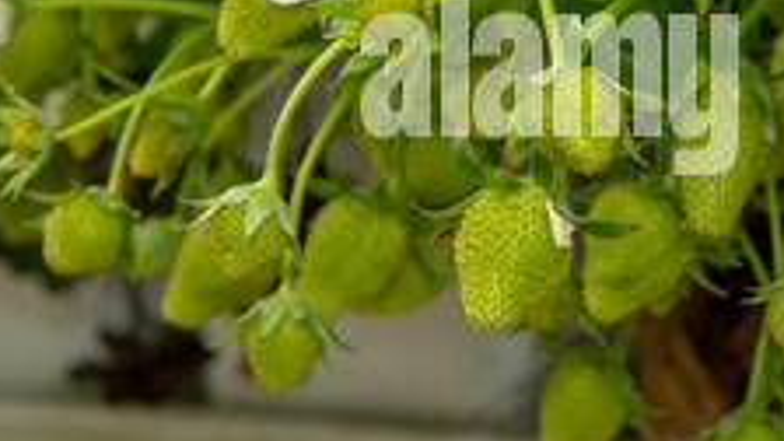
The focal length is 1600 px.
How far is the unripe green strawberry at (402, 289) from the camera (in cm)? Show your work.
Opposite edges: (447, 247), (379, 316)
True span ≈ 2.6 cm
Span in pixels = sqrt((447 - 379)^2 + (316 - 247)^2) = 97 px
Depth = focal length * true span / span in pixels = 1600 * 2.6 / 97 = 42.9 cm
